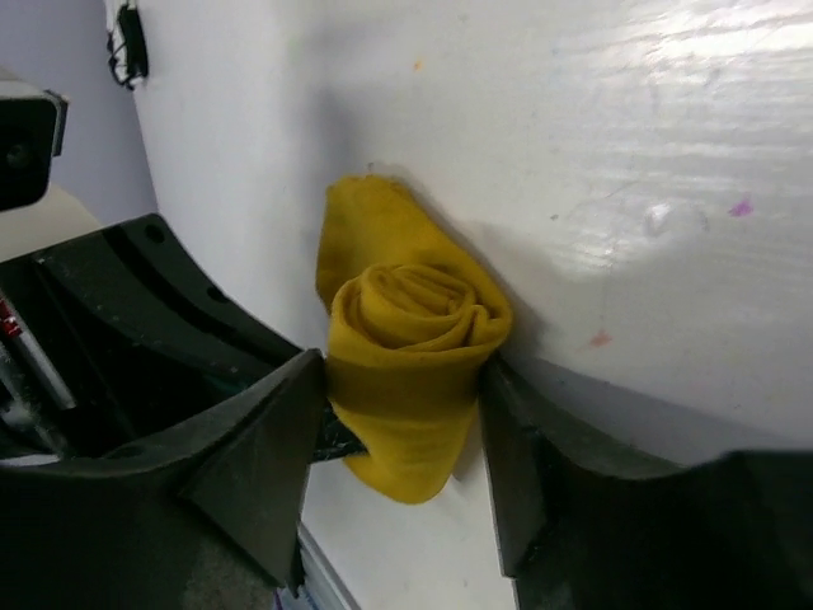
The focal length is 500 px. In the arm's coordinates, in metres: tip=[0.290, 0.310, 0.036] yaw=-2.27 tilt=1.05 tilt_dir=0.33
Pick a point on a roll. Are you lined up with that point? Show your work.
Roll: pixel (409, 336)
Where the gripper would land if lowered vertically: (398, 364)
Offset right in the picture ≈ 0.010 m
Offset up in the picture ≈ 0.015 m
Picture right, in the arm's axes = (cos(yaw), sin(yaw)) = (cos(-2.27), sin(-2.27)) = (-0.644, -0.765)
Picture up, in the arm's axes = (-sin(yaw), cos(yaw)) = (0.765, -0.644)
Move = offset right × picture right + offset up × picture up = 0.010 × (-0.644, -0.765) + 0.015 × (0.765, -0.644) = (0.005, -0.017) m
Goal = tip + move = (0.290, 0.310) + (0.005, -0.017) = (0.295, 0.293) m
Length of the move = √(0.005² + (-0.017)²) = 0.018 m
Lined up (within 0.02 m)? 0.018 < 0.02, so yes
